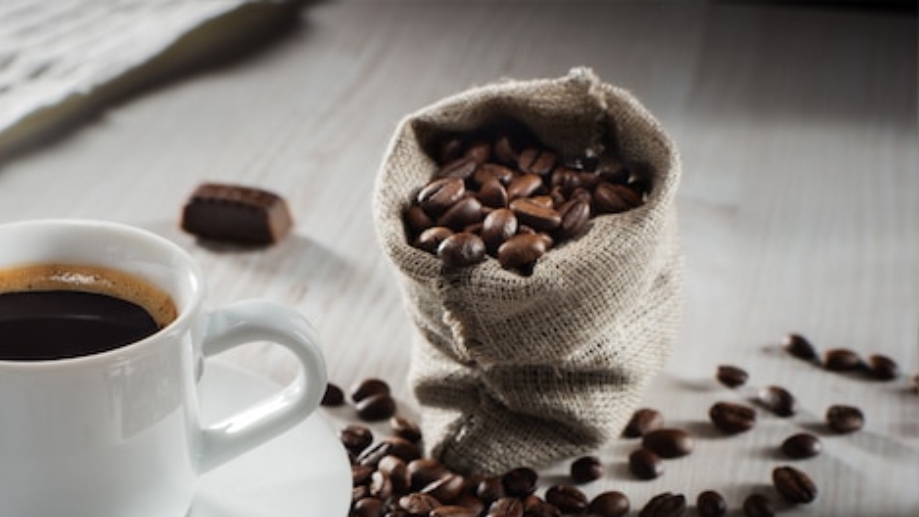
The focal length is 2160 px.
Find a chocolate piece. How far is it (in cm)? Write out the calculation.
Pixel: (236, 214)
Endpoints: (183, 208), (290, 220)
Span in pixels = √((290 − 183)² + (220 − 208)²) = 108 px
Physical span ≈ 3.3 cm
Depth = focal length × physical span ÷ span in pixels = 2160 × 3.3 ÷ 108 = 66.0 cm
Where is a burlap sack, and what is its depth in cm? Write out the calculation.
Pixel: (551, 316)
Endpoints: (508, 469), (575, 69)
Span in pixels = √((575 − 508)² + (469 − 69)²) = 406 px
Physical span ≈ 10.1 cm
Depth = focal length × physical span ÷ span in pixels = 2160 × 10.1 ÷ 406 = 53.7 cm
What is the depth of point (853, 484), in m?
0.541
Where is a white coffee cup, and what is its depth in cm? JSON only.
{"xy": [79, 412], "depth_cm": 44.2}
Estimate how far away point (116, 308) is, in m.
0.474
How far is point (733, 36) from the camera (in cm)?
83.7
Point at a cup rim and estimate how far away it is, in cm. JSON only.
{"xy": [93, 226], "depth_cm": 48.6}
